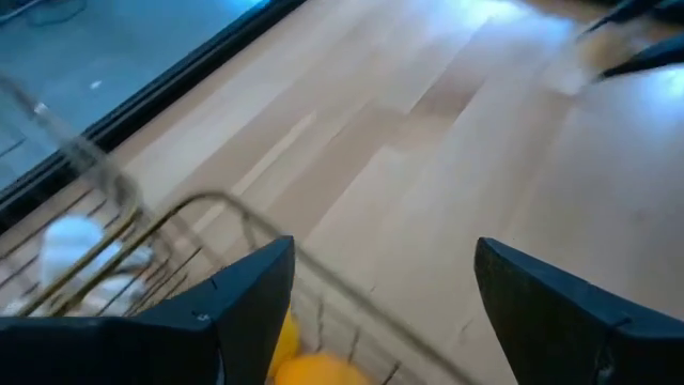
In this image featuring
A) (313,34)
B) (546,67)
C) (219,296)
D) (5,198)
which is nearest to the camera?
(219,296)

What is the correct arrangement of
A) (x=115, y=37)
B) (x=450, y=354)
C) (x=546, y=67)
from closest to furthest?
(x=450, y=354)
(x=546, y=67)
(x=115, y=37)

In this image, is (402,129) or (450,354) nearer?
(450,354)

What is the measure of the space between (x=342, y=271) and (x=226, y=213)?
0.415ft

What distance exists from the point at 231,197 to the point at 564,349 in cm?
31.2

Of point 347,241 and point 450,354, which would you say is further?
point 347,241

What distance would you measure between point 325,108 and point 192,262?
0.215 meters

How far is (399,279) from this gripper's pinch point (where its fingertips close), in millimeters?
188

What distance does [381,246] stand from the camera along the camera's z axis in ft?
0.998

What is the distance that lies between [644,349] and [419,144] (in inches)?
12.71

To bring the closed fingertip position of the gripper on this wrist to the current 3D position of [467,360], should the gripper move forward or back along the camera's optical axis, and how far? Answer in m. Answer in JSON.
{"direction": "forward", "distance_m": 0.143}

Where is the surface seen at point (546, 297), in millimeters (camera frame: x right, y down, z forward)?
(41, 21, 71)

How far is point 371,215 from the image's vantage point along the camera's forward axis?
1.052ft

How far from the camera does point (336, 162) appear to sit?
356 mm

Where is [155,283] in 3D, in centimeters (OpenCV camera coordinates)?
(-16.3, 7.5, 29.5)

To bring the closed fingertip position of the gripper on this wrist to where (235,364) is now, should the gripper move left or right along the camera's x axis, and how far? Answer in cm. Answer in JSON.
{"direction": "left", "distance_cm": 3.3}

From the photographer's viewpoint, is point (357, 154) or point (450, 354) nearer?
point (450, 354)

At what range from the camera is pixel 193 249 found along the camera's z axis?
313 mm

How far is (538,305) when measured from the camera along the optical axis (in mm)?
73

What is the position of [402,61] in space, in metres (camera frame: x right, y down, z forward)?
(0.072, -0.169, 0.433)

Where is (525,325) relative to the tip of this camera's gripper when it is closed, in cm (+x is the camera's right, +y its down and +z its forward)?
(3.1, 1.0, -3.2)

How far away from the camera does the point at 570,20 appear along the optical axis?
46.1 cm

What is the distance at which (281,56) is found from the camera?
1.477 ft

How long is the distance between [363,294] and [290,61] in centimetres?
31.2

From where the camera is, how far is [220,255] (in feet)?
1.013

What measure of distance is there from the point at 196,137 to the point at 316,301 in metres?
0.231

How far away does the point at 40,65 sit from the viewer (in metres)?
1.885
